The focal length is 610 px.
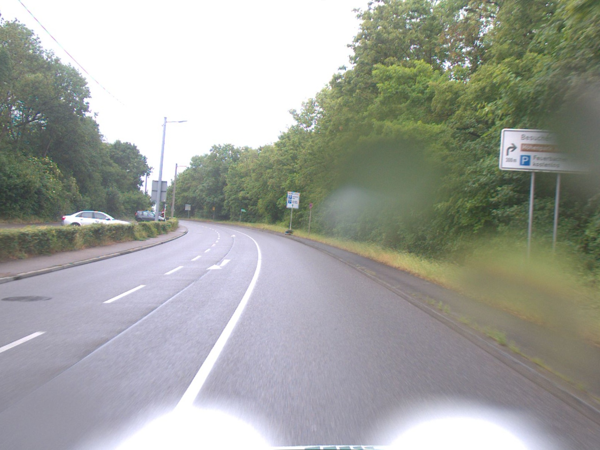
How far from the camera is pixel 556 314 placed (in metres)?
8.73

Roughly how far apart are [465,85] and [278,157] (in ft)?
177

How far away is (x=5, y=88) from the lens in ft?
159

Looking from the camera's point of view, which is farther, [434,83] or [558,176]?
[434,83]

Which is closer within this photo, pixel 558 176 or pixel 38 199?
pixel 558 176

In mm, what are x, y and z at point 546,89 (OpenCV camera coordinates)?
(7198, -3780, 17397)

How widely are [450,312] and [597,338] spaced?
2.59 m

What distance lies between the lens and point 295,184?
72344 millimetres

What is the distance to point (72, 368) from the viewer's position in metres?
6.44

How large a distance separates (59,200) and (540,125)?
56605mm

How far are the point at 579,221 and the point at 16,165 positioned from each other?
1933 inches

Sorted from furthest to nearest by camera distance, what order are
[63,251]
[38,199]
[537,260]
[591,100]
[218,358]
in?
[38,199] → [63,251] → [537,260] → [591,100] → [218,358]

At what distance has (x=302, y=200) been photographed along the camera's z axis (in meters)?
73.5

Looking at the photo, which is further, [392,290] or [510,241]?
[510,241]

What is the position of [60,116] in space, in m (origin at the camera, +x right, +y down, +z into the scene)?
(-27.09, -11.77, 69.45)

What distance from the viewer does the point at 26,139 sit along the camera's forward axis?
68.3m

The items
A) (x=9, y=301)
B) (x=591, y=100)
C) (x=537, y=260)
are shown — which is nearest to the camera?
(x=9, y=301)

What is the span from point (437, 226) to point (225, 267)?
26.4 feet

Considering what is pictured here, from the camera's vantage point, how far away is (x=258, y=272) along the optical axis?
18607mm

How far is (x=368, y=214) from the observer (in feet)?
129

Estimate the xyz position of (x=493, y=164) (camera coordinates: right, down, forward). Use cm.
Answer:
(571, -170, 1763)

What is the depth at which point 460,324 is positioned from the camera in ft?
28.5

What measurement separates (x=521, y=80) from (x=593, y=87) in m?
8.03
